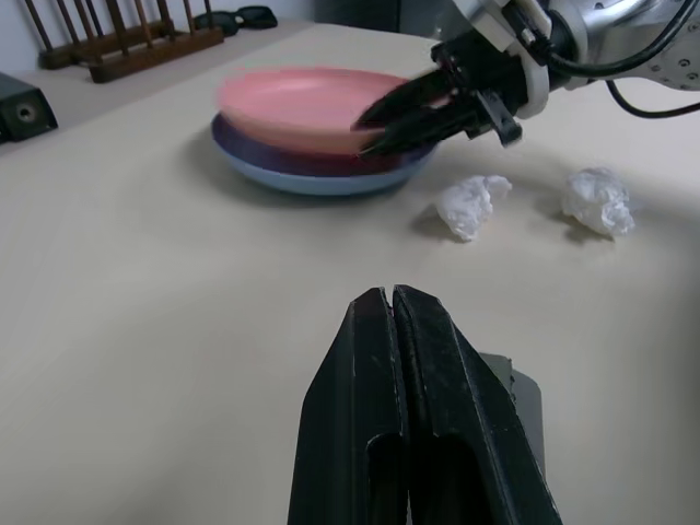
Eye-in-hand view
which one is more distant the surface at 510,38 or the surface at 401,317
Answer: The surface at 510,38
Give me the range from the camera to the surface at 371,259.
Answer: 269 millimeters
Give me the depth of the surface at 513,95.
Answer: 273 millimeters
Depth to the surface at 649,23, please.
Answer: 253 millimeters
Need depth of the surface at 545,44 from the camera.
Answer: 238 millimeters
